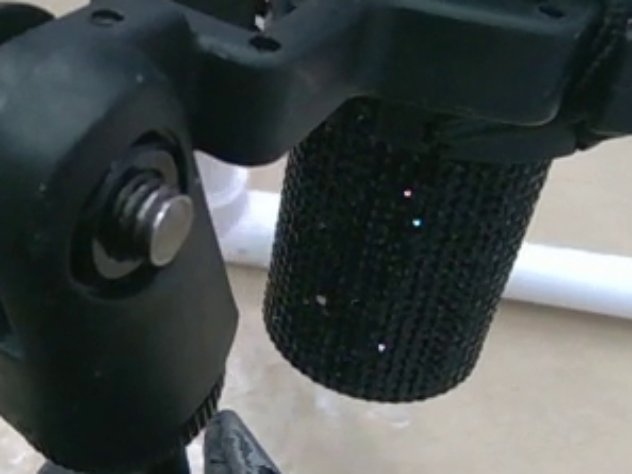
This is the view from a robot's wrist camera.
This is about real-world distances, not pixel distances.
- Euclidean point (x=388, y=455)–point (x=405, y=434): 1.2cm.
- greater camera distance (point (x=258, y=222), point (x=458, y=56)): Point (x=258, y=222).
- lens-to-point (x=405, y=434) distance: 37.8cm.
